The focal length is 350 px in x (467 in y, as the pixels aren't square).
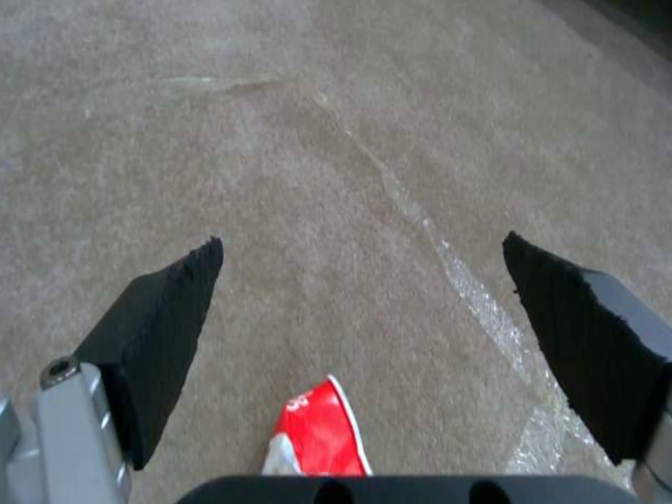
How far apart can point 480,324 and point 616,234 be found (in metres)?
0.336

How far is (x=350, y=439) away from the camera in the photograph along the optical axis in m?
0.308

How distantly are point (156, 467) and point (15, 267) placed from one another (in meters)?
0.211

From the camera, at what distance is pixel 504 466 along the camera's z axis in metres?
0.349

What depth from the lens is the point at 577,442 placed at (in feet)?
1.248

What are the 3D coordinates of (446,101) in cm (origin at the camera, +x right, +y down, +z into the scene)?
(20.5, -20.9, 64.0)

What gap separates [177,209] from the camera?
1.329 feet

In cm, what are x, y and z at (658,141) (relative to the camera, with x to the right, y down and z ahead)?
(71.5, -18.4, 76.0)

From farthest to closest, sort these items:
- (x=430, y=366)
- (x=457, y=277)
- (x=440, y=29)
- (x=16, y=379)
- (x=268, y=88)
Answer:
(x=440, y=29)
(x=268, y=88)
(x=457, y=277)
(x=430, y=366)
(x=16, y=379)

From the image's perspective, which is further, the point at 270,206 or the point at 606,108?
the point at 606,108

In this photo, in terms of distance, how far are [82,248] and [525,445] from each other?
49.2cm

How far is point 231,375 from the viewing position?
0.333m

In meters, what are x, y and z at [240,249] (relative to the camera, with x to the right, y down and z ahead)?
(-0.110, -0.002, 0.400)

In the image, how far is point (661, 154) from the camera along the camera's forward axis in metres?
0.736

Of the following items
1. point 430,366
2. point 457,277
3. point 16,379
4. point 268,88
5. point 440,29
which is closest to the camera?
point 16,379

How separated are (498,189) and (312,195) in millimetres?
307

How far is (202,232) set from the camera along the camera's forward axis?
39.8cm

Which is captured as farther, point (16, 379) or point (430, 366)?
point (430, 366)

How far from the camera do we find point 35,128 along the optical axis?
0.414 meters

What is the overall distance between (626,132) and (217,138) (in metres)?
0.844

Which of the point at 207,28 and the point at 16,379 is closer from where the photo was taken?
the point at 16,379

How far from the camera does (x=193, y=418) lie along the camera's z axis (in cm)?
30.9

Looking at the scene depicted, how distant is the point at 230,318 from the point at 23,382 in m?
0.172
